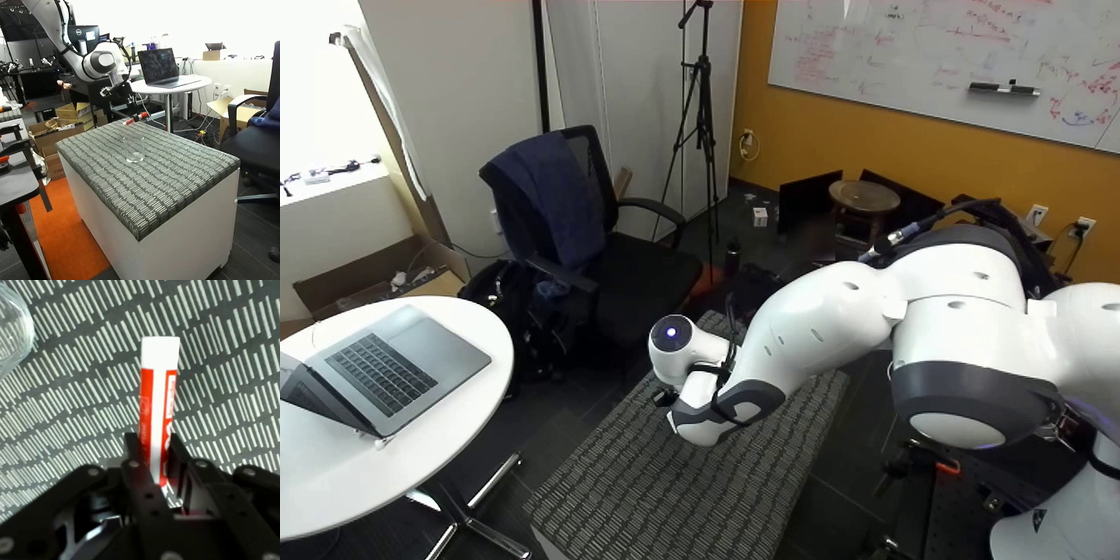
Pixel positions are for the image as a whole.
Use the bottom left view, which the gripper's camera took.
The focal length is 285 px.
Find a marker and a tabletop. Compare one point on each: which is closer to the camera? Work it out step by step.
Marker: pixel (157, 400), depth: about 14.0 cm
Tabletop: pixel (80, 404), depth: about 27.9 cm
Depths: 14.0 < 27.9
Closer to the camera: marker
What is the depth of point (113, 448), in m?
0.30
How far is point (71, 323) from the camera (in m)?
0.24
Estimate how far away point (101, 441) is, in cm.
29.8
